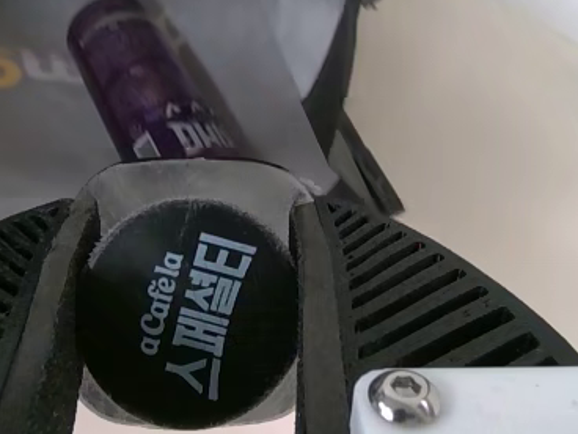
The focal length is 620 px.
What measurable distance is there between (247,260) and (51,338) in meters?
0.03

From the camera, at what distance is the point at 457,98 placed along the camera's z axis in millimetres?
413

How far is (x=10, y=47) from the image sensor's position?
1.188ft

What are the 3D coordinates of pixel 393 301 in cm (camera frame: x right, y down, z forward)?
(1.4, 1.2, 8.9)

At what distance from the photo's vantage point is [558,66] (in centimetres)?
42.6

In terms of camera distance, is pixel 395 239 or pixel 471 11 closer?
pixel 395 239

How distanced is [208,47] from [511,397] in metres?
0.35

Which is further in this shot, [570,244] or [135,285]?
[570,244]

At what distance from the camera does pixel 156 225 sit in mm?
97

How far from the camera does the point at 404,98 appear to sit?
1.349 feet

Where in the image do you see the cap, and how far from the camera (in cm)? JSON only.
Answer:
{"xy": [189, 315], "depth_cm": 9.8}

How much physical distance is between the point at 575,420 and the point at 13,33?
385 mm

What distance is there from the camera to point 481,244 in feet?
1.25

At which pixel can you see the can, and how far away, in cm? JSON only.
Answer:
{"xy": [146, 79], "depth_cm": 32.7}

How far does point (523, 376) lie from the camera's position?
6.9 cm

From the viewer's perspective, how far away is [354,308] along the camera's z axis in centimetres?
8.7

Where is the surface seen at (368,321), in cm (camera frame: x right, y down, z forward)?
(1.1, 1.4, 8.6)

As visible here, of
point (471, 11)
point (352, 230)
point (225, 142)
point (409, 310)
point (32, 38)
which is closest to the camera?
point (409, 310)
